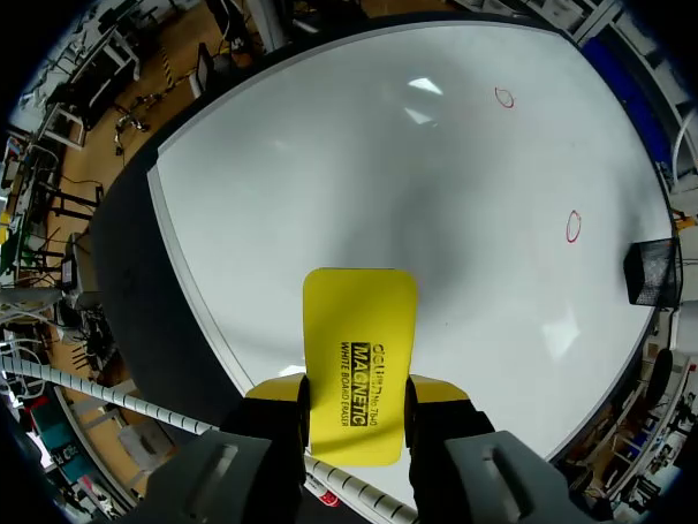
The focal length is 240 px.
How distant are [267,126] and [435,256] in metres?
0.184

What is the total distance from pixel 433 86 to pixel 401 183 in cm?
12.2

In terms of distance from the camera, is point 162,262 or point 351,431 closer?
point 351,431

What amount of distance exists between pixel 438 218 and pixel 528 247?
0.300ft

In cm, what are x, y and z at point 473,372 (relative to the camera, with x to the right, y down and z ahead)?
(10.4, 9.1, 16.8)

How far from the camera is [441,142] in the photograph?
0.181 m

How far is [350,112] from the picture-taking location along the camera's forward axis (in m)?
0.185

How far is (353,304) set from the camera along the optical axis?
0.310 feet

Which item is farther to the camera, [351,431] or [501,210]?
[501,210]

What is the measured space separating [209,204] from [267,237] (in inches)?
2.71

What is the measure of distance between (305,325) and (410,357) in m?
0.045

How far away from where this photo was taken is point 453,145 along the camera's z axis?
7.09 inches

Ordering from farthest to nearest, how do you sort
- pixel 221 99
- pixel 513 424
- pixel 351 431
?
1. pixel 221 99
2. pixel 513 424
3. pixel 351 431

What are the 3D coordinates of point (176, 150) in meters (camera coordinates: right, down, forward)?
(-0.185, -0.122, 0.192)

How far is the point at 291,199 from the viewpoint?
0.182m

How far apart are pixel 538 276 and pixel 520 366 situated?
8.4 cm

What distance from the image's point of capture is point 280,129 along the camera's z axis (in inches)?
7.35

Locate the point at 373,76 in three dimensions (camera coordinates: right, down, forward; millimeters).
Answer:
(22, -183, 188)

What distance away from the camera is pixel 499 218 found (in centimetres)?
17.5

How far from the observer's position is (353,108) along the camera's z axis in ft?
0.609

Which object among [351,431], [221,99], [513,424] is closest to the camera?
[351,431]

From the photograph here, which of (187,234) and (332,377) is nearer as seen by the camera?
(332,377)

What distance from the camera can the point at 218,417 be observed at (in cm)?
17.2
